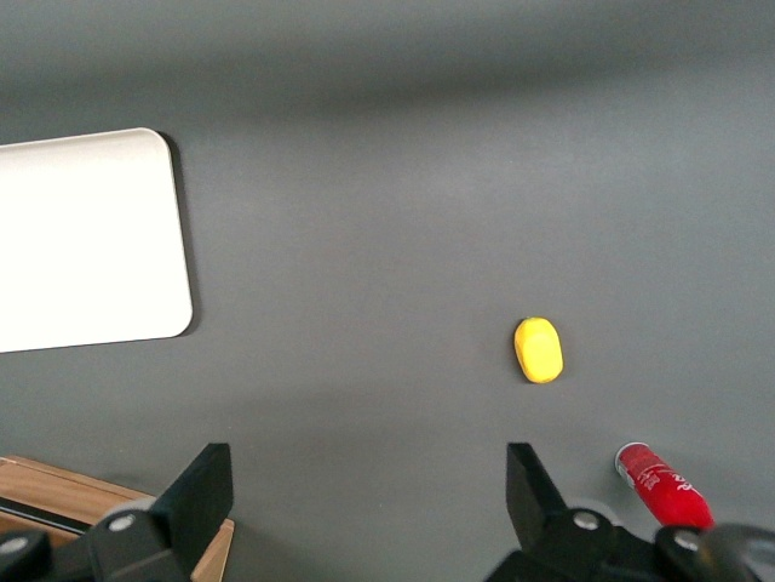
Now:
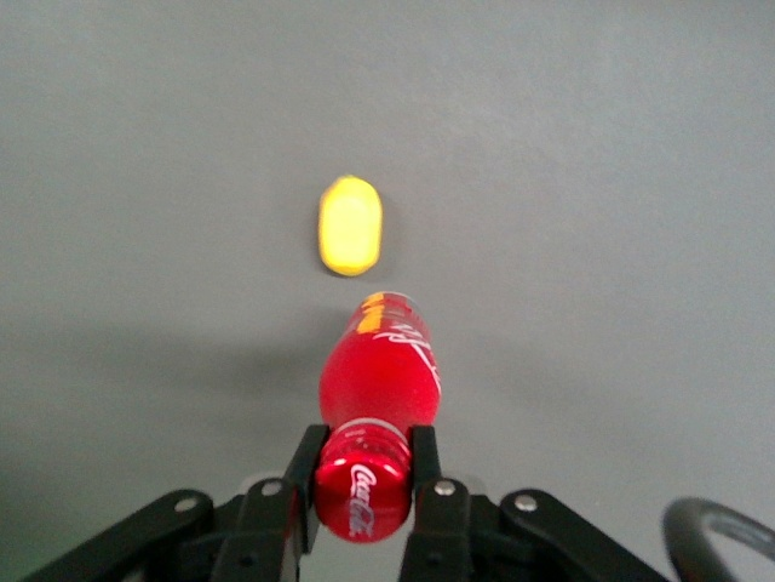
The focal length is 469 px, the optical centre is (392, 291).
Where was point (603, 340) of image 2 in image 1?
[739, 371]
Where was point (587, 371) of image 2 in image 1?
[735, 397]
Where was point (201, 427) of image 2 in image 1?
[460, 516]
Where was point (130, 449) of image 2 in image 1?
[415, 545]
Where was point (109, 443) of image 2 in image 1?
[400, 544]
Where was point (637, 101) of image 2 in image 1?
[704, 197]
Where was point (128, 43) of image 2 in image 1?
[350, 278]
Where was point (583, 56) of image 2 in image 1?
[653, 182]
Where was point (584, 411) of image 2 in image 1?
[743, 428]
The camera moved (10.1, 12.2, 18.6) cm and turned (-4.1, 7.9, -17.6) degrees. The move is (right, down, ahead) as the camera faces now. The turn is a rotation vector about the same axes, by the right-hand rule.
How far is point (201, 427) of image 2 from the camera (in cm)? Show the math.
In image 1: (460, 516)
Lens distortion: small
Corrected for the turn = (460, 516) rotated by (4.1, -7.9, 17.6) degrees = (331, 476)
Disparity in x = 331 − 201 = 130 px
Pixels from centre = 331 − 392 = -61 px
Depth = (focal length × move right − pixels from centre × move ahead) ÷ disparity = (469 × 10.1 − (-61) × 18.6) ÷ 130 = (4736.9 − (-1134.6)) ÷ 130 = 5871.5 ÷ 130 = 45.2 cm
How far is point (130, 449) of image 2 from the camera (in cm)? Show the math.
In image 1: (415, 545)
Lens distortion: small
Corrected for the turn = (415, 545) rotated by (4.1, -7.9, 17.6) degrees = (280, 492)
Disparity in x = 280 − 130 = 150 px
Pixels from centre = 280 − 392 = -112 px
Depth = (focal length × move right − pixels from centre × move ahead) ÷ disparity = (469 × 10.1 − (-112) × 18.6) ÷ 150 = (4736.9 − (-2083.2)) ÷ 150 = 6820.1 ÷ 150 = 45.5 cm
